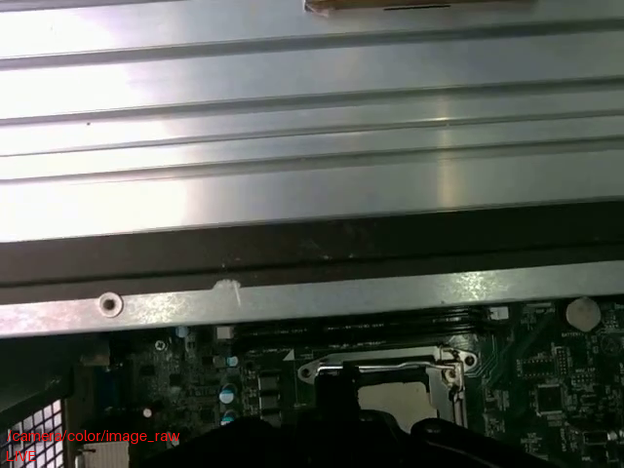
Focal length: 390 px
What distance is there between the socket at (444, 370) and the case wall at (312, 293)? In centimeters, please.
roughly 17.4 centimeters
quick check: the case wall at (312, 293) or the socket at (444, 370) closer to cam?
the case wall
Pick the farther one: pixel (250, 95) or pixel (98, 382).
pixel (250, 95)
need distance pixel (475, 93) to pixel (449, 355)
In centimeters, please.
roughly 16.7 centimeters
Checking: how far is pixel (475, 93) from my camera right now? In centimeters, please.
roughly 25.1 centimeters
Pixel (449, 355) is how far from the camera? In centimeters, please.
roughly 22.2 centimeters
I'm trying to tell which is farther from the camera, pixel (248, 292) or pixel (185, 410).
pixel (185, 410)
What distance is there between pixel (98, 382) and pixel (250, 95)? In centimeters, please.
roughly 19.1 centimeters
